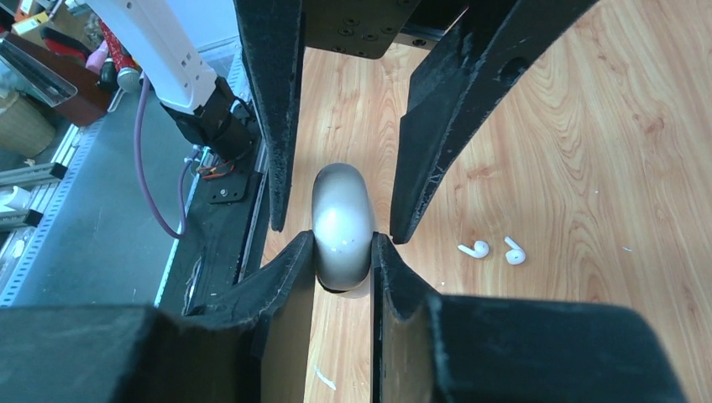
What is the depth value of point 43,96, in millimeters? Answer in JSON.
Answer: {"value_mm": 782}
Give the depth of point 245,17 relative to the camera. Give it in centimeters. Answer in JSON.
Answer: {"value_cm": 9.1}
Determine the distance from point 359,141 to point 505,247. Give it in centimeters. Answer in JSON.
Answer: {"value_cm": 24.4}
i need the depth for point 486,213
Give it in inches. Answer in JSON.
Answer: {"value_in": 15.8}
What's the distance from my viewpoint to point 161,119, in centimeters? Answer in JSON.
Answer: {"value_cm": 72.8}
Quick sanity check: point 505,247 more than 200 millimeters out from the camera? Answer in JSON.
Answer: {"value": true}
